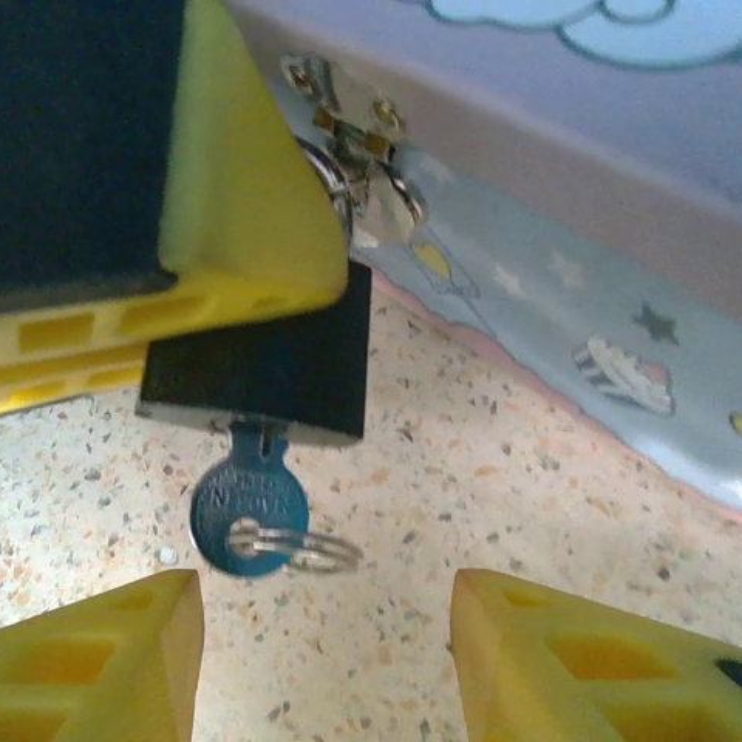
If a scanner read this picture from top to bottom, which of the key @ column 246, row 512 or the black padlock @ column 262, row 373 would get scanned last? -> the key
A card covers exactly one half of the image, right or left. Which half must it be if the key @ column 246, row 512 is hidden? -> left
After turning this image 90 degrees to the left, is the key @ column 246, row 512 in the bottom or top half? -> bottom
